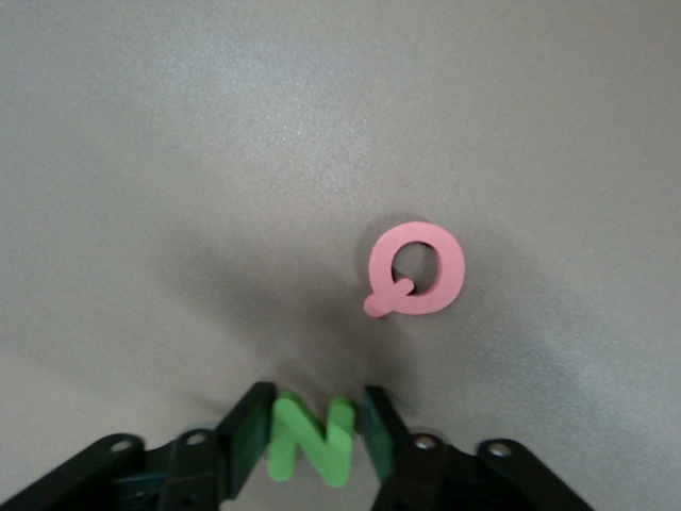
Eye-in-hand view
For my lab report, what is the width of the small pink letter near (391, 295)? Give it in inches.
Approximately 1.3 in.
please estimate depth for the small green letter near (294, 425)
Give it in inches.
Approximately 5.7 in.
